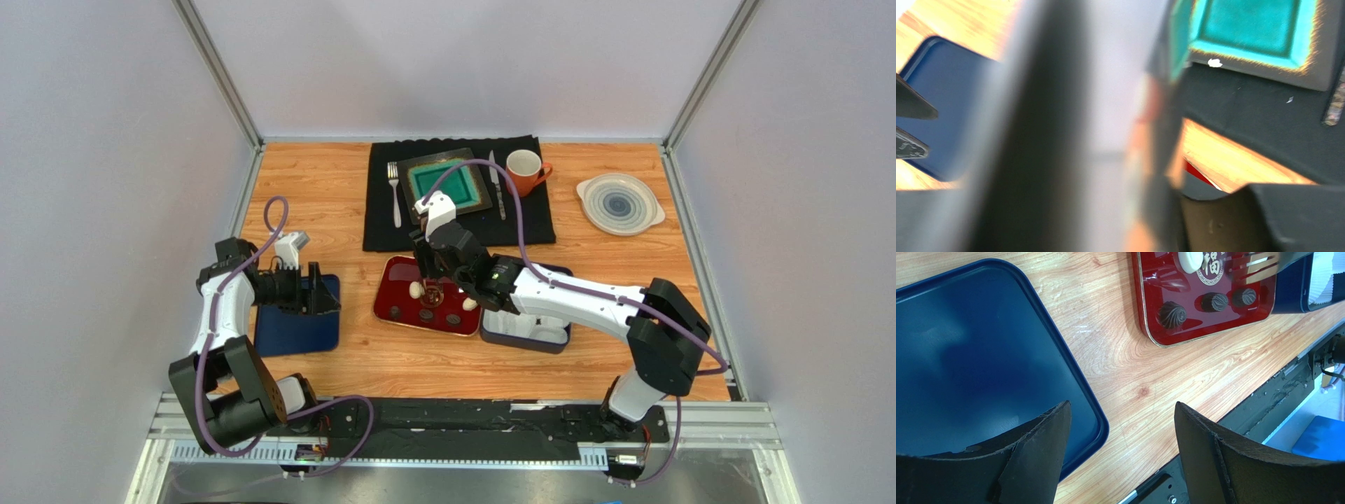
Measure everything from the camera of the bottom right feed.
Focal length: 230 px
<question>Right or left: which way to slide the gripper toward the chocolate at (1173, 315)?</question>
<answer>right</answer>
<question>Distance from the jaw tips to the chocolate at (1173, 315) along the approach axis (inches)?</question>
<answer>5.1</answer>
